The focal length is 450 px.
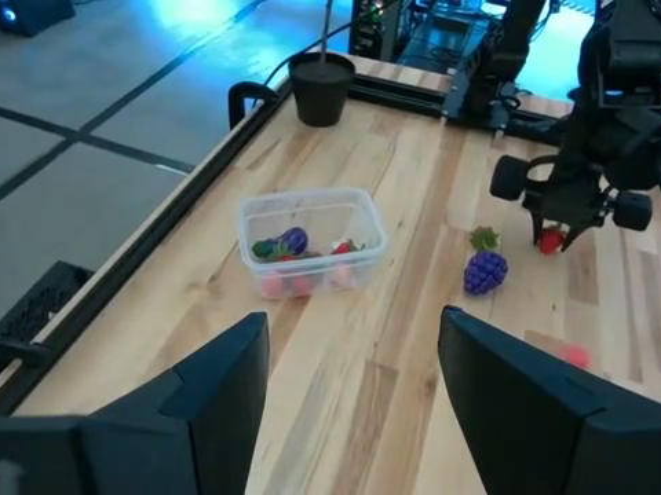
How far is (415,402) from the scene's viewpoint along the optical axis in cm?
48.7

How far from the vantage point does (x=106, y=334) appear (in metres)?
0.506

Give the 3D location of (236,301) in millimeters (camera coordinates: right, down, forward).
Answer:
(-119, 69, 556)

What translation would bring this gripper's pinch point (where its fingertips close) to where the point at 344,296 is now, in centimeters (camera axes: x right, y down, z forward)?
(1.3, 4.3, 47.0)

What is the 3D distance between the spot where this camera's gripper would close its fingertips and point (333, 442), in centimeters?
38.3

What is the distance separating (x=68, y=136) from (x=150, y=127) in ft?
1.317

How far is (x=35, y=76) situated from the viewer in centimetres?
257.9

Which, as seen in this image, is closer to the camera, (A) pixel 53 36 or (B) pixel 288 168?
(B) pixel 288 168

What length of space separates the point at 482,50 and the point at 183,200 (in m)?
0.578

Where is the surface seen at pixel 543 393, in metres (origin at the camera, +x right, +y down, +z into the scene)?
(0.031, 0.021, 0.066)

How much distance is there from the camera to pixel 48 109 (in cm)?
233.8

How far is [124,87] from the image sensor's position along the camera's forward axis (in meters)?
2.548

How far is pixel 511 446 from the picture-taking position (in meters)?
0.075

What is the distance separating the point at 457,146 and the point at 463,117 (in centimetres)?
7.7

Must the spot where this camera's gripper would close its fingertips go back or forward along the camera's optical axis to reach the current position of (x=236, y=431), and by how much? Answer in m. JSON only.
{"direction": "back", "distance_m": 0.034}

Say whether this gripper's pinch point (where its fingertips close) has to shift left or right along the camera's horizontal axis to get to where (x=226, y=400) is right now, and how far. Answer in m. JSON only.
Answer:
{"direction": "left", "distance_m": 0.022}

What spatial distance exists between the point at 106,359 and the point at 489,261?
477 millimetres

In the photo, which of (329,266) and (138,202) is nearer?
(329,266)

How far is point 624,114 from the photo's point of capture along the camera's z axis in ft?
1.598

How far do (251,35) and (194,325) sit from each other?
3158 mm

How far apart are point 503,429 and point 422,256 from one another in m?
0.573

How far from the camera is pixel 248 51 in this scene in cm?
299.6

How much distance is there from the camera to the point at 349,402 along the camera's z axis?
1.576 ft

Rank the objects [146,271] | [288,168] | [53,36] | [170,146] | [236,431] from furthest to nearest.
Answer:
[53,36] > [170,146] > [288,168] > [146,271] > [236,431]

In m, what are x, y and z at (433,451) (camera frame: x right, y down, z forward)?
(0.103, 0.207, 0.453)

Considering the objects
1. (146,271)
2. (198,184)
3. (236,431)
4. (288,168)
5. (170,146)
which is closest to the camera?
(236,431)
